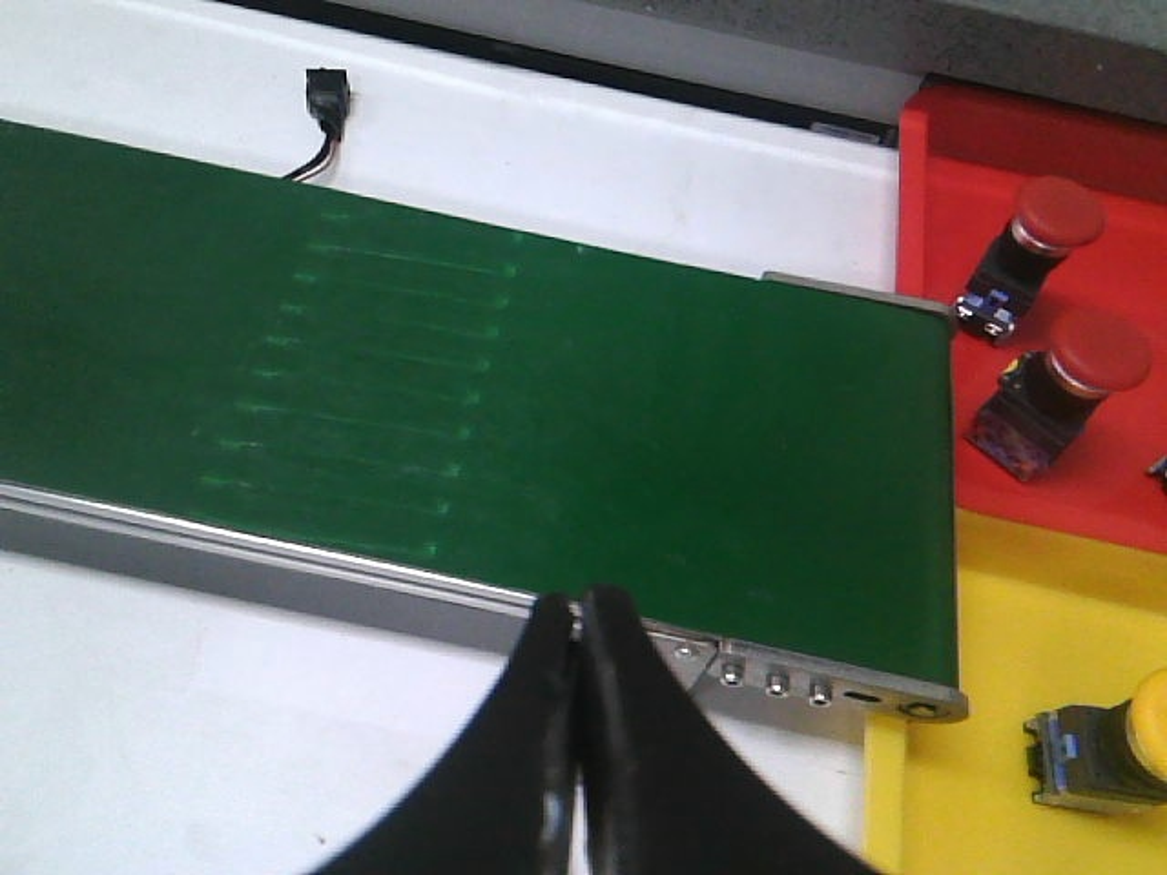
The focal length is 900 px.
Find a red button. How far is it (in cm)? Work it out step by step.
Pixel: (1060, 210)
Edge pixels: (1016, 212), (1102, 212)
Size in pixels = 1102 − 1016 = 86 px
Real size ≈ 3.6 cm
Depth = focal length × real size / size in pixels = 900 × 3.6 / 86 = 37.7 cm
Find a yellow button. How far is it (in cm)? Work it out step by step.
Pixel: (1149, 702)
Edge pixels: (1146, 679), (1146, 766)
Size in pixels = 766 − 679 = 87 px
Real size ≈ 2.6 cm
Depth = focal length × real size / size in pixels = 900 × 2.6 / 87 = 26.9 cm
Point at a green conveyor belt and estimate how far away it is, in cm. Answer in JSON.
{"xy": [241, 350], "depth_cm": 32.2}
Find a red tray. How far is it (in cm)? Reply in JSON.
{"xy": [974, 144], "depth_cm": 48.7}
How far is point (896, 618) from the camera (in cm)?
29.2
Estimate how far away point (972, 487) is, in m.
0.363
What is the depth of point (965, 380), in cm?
42.5
